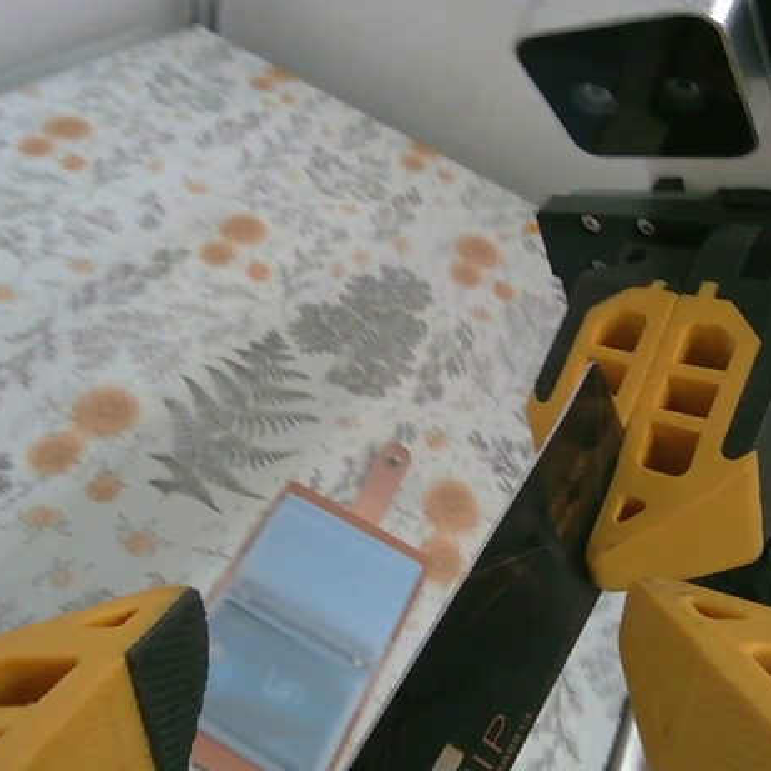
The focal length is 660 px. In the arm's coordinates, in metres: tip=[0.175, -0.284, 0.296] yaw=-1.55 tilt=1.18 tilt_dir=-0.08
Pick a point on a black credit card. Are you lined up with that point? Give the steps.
Black credit card: at (539, 579)
Going straight down, the gripper lands at: (392, 647)
Offset right in the image ≈ 0.030 m
Offset up in the image ≈ 0.017 m
Image right, in the arm's axes = (cos(yaw), sin(yaw)) = (cos(-1.55), sin(-1.55)) = (0.021, -1.000)
Image up, in the arm's axes = (-sin(yaw), cos(yaw)) = (1.000, 0.021)
Move = offset right × image right + offset up × image up = 0.030 × (0.021, -1.000) + 0.017 × (1.000, 0.021) = (0.018, -0.030) m
Goal = tip + move = (0.175, -0.284) + (0.018, -0.030) = (0.193, -0.314) m
Distance to move = √(0.018² + (-0.030)²) = 0.035 m
Lined up (within 0.02 m)? 0.035 ≥ 0.02, so no
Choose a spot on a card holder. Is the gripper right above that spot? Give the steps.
Card holder: at (307, 611)
Going straight down, the gripper lands at: (392, 647)
Offset right in the image ≈ 0.004 m
Offset up in the image ≈ 0.105 m
Image right, in the arm's axes = (cos(yaw), sin(yaw)) = (cos(-1.55), sin(-1.55)) = (0.021, -1.000)
Image up, in the arm's axes = (-sin(yaw), cos(yaw)) = (1.000, 0.021)
Move = offset right × image right + offset up × image up = 0.004 × (0.021, -1.000) + 0.105 × (1.000, 0.021) = (0.105, -0.002) m
Goal = tip + move = (0.175, -0.284) + (0.105, -0.002) = (0.280, -0.286) m
Distance to move = √(0.105² + (-0.002)²) = 0.105 m
Lined up (within 0.02 m)? 0.105 ≥ 0.02, so no
